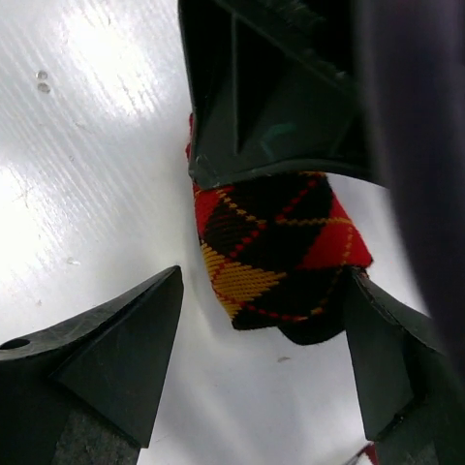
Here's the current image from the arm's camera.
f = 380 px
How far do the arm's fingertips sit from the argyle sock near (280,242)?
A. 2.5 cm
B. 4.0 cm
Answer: A
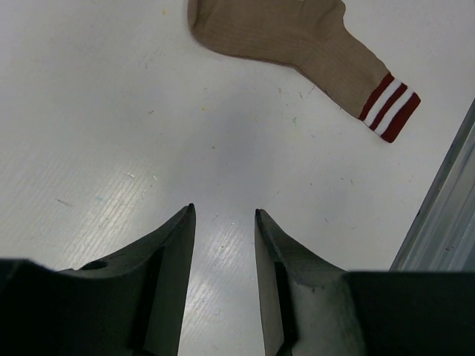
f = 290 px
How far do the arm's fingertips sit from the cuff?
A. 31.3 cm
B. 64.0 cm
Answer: A
